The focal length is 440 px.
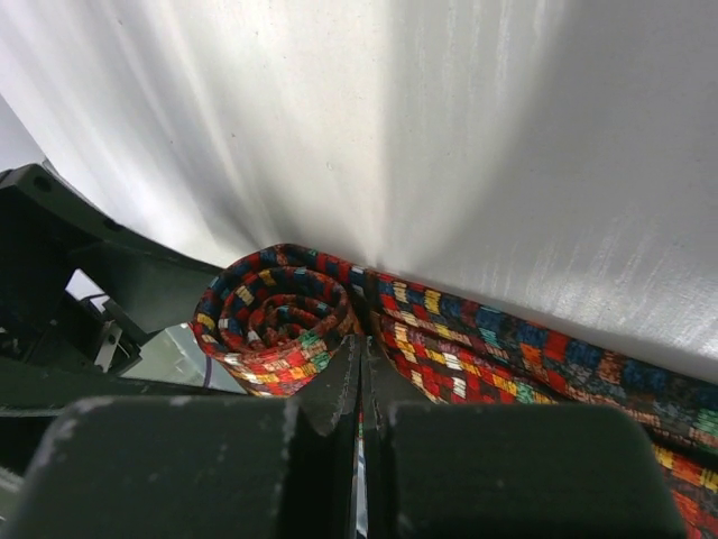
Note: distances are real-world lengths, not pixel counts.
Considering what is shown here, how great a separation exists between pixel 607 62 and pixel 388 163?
0.201 feet

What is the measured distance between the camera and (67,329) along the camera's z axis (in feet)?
0.667

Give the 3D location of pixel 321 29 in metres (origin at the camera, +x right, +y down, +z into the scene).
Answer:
(-0.009, -0.060, 0.106)

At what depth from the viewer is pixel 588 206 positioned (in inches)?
3.52

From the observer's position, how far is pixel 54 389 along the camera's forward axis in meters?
0.159

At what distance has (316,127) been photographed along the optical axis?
13.4 cm

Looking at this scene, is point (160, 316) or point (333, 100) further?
point (160, 316)

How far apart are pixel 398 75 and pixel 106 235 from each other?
176 mm

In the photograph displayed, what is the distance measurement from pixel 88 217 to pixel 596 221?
0.711 feet

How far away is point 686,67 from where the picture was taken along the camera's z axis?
6.3 centimetres

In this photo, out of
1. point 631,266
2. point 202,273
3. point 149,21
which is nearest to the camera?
point 631,266

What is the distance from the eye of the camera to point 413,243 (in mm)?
139

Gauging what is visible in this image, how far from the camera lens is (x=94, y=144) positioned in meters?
0.333

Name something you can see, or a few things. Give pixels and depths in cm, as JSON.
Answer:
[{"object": "roll", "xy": [281, 314], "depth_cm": 18.1}]

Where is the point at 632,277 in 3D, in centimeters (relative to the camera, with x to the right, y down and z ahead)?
(5.8, -0.1, 9.4)

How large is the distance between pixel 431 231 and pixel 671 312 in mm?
61

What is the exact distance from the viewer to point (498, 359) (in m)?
0.136

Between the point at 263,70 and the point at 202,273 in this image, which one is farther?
the point at 202,273
